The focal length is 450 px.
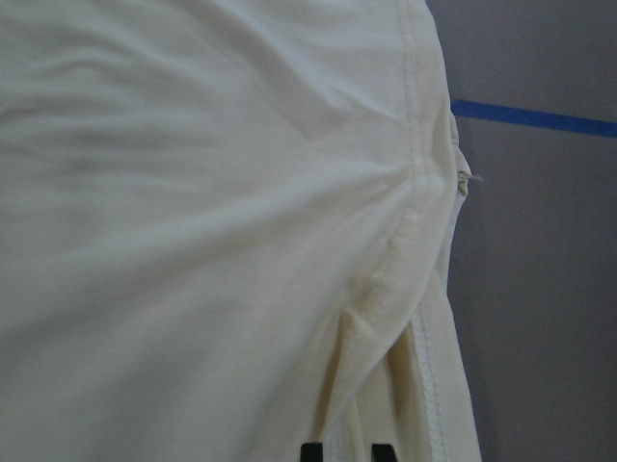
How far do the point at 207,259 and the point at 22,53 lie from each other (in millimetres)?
117

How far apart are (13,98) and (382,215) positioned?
156 mm

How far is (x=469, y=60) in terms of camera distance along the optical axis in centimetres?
25.0

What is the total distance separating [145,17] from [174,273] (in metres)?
0.110

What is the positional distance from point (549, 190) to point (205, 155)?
17.9 centimetres

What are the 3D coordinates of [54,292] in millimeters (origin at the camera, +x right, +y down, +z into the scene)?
(-88, 22, 154)

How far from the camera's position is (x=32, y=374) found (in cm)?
14.5

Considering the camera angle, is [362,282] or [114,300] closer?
[114,300]

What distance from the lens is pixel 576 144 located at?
0.821 ft

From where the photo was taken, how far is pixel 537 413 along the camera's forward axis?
0.199 m

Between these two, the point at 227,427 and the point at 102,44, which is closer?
the point at 227,427

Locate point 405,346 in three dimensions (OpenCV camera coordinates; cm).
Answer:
(3.9, 4.8, 18.1)

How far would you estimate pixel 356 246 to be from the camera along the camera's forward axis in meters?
0.187

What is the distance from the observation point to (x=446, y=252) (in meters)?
0.202

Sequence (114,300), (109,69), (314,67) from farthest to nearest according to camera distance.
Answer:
(314,67), (109,69), (114,300)

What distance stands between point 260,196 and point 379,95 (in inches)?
3.04

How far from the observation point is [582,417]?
0.667 feet

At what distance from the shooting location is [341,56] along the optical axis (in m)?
0.210

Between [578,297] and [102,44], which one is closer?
[102,44]

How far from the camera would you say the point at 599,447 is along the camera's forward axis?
201mm

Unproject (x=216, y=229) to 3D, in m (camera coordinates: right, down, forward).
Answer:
(-0.036, 0.000, 0.173)

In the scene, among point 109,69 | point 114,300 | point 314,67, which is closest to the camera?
point 114,300

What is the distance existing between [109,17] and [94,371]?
141 millimetres
